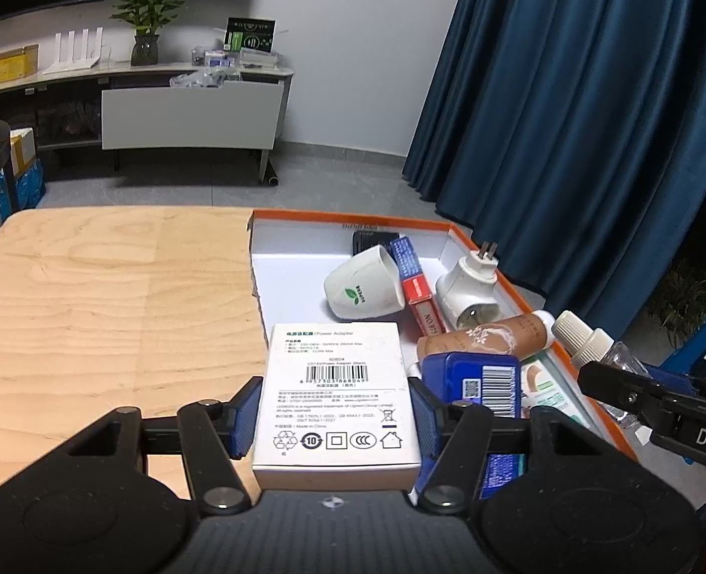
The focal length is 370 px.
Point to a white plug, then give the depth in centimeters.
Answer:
[470,283], 32.7 centimeters

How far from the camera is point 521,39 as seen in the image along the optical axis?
1092mm

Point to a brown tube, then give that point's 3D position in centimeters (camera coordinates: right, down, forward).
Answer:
(483, 341), at (9.5, 3.9, 25.9)

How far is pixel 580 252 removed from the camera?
105.1 centimetres

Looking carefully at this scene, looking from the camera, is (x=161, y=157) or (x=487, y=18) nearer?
(x=487, y=18)

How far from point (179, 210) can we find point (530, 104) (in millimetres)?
1248

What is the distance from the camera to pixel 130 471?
57 millimetres

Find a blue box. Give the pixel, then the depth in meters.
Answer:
(478,384), 0.205 meters

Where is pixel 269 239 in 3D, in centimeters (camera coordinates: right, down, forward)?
(-8.1, -4.6, 35.6)

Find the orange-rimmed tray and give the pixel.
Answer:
(498, 263)

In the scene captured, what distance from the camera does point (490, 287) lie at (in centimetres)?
32.6

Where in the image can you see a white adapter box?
(337,399)

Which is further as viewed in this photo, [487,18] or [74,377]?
[487,18]

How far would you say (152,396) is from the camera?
0.21m

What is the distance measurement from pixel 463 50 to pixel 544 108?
546mm

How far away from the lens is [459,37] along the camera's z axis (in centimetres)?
134.6

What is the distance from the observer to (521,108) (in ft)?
3.97

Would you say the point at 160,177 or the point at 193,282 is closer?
the point at 193,282

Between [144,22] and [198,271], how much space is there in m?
1.27

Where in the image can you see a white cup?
(365, 286)

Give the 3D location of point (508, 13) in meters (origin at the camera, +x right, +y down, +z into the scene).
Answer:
(0.628, -1.084, 1.095)

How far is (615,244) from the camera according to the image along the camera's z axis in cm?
93.0

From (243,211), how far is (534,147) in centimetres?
114.6
